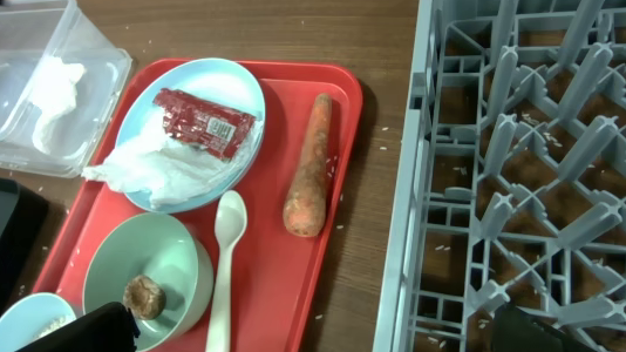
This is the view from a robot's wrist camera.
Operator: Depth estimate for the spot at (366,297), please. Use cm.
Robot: 30.6 cm
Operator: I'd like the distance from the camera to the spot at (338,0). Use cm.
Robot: 44.1 cm
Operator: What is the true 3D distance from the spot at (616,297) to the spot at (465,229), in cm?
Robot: 10.1 cm
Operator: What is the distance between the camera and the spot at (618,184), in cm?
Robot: 28.2 cm
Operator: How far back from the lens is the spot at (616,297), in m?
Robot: 0.249 m
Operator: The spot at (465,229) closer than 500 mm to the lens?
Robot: yes
